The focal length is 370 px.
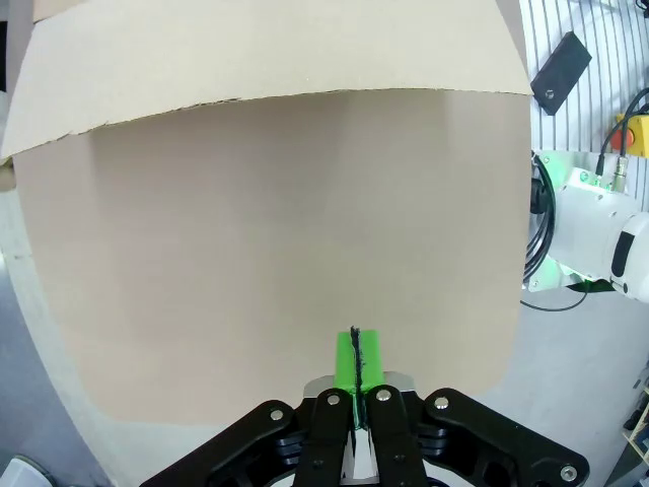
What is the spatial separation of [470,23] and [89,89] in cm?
22.3

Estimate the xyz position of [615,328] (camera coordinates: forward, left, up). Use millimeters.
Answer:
(1425, -1490, -408)

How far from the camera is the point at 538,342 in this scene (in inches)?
55.17

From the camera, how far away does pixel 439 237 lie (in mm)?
378

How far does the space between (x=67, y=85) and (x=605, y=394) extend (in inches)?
97.77

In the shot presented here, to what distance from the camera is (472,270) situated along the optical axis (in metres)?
0.393

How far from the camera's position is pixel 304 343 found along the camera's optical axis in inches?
16.08

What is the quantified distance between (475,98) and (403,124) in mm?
84

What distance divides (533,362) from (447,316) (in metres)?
1.396

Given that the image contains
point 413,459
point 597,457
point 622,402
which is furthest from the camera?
point 597,457

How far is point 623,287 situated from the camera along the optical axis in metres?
0.370

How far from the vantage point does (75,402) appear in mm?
1466

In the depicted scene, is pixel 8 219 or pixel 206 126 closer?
pixel 206 126

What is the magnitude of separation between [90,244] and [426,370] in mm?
428

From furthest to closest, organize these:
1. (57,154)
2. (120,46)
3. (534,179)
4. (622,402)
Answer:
(622,402) → (534,179) → (57,154) → (120,46)

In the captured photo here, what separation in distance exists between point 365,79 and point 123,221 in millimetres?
302

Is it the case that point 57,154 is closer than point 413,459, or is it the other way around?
point 413,459

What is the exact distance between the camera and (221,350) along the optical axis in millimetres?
405

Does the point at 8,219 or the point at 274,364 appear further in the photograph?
the point at 8,219

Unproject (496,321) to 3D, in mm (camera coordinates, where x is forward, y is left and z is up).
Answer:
(418, -215, -91)

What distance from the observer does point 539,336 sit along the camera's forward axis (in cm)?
139.1

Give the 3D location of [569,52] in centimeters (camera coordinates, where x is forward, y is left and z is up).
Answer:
(43.7, -39.7, 31.7)

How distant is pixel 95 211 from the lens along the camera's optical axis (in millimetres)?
342
